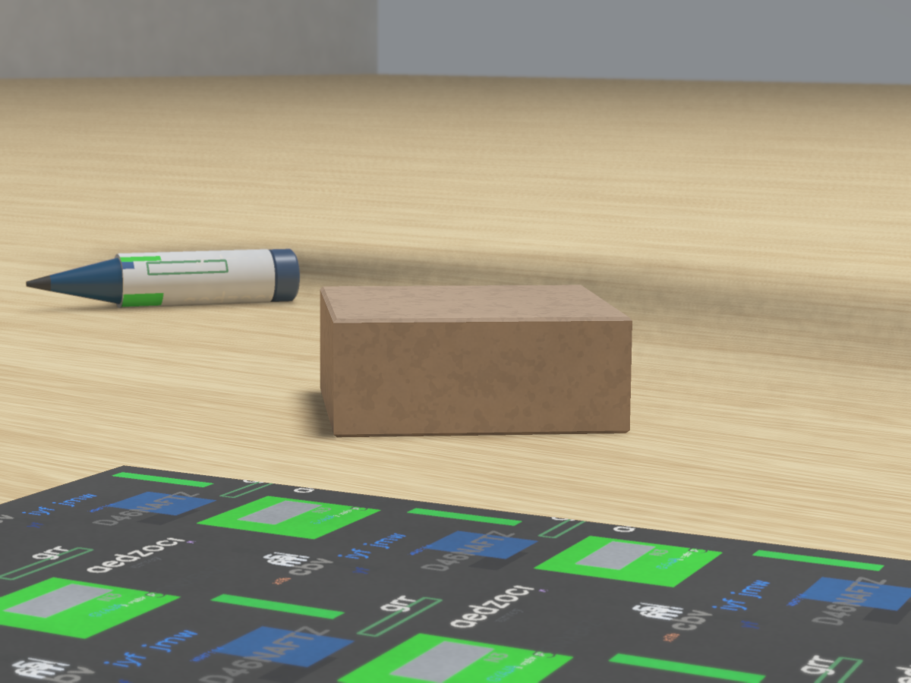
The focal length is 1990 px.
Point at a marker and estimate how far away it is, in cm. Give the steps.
Position in the image: (182, 278)
Opposite edges: (26, 284), (299, 274)
Size in pixels = √((299 - 26)² + (284 - 274)²) = 273 px
Actual size ≈ 8.9 cm
Distance from the camera = focal length · actual size / size in pixels = 1990 · 8.9 / 273 = 64.9 cm
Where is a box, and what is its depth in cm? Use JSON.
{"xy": [474, 360], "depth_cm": 44.1}
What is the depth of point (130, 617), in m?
0.266
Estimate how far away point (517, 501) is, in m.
0.381
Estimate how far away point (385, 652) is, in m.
0.252
